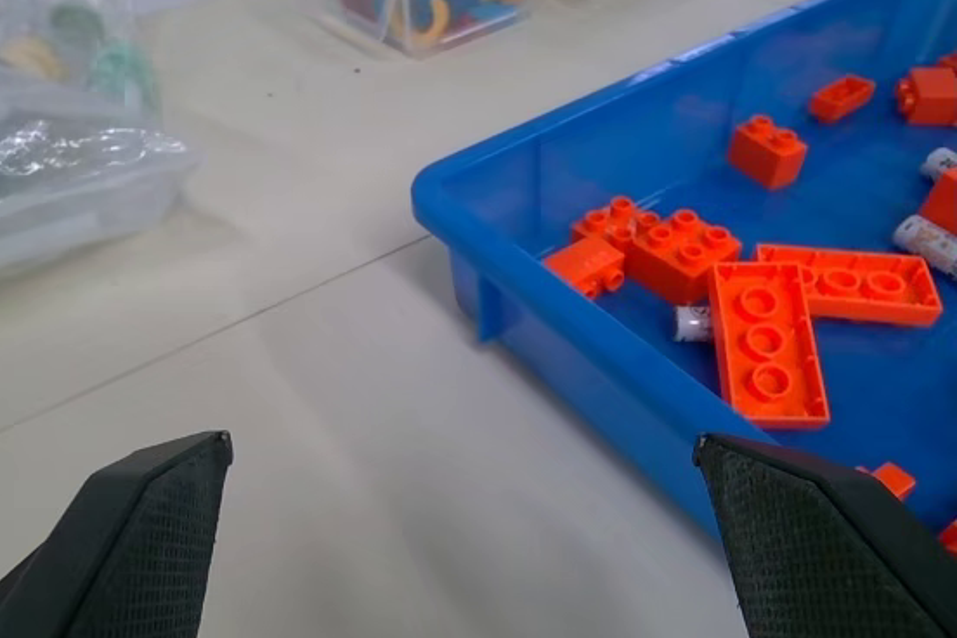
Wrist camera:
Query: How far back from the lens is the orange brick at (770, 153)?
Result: The orange brick at (770, 153) sits 0.290 m from the camera.
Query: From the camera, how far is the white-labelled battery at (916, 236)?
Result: Seen from the camera, the white-labelled battery at (916, 236) lies at a depth of 0.258 m.
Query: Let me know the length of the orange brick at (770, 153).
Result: The estimated length of the orange brick at (770, 153) is 0.033 m.
